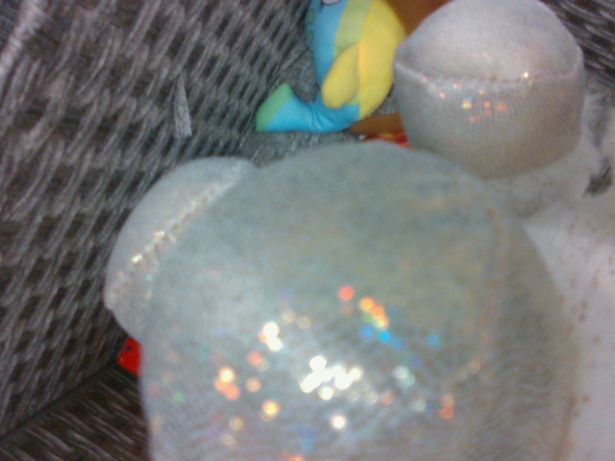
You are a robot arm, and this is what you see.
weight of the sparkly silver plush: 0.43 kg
> Measure the straight-line distance from pixel <122, 155> to the basket weave located at <86, 144>. I need it in millimetres.
41 mm
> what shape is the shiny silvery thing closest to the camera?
rounded, like a ball
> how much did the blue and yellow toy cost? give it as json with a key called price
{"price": "can't tell from the photo"}
> Which is farther out, pixel <135, 53> or pixel <343, 112>?
pixel <343, 112>
> Is pixel <122, 155> in excess of 600 mm from the lens?
no
> What's the depth to the basket weave located at <86, 144> (millimetres)?
313 mm
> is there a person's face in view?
no, there isn't
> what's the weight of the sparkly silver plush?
0.43 kg
